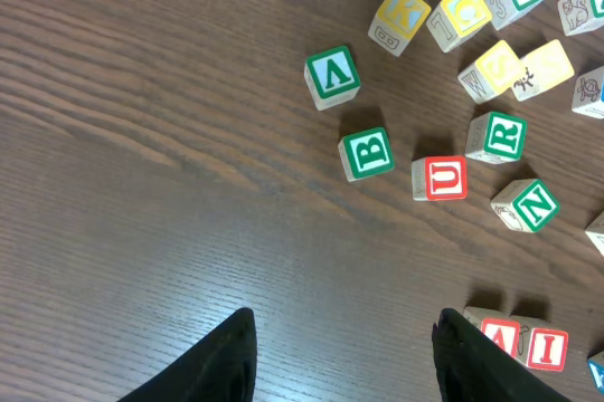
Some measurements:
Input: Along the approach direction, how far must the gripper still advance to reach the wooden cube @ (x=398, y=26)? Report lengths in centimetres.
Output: 20.6
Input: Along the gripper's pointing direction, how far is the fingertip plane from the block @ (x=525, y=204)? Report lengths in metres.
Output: 0.163
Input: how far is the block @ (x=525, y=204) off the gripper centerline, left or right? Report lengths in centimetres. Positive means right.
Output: 13.2
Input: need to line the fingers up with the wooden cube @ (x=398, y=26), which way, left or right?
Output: right
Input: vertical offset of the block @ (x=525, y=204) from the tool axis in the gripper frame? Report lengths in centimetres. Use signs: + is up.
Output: -4.5
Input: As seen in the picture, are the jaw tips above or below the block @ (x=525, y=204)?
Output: below
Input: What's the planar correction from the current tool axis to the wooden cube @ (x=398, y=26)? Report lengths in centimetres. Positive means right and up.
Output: 3.9, 7.1
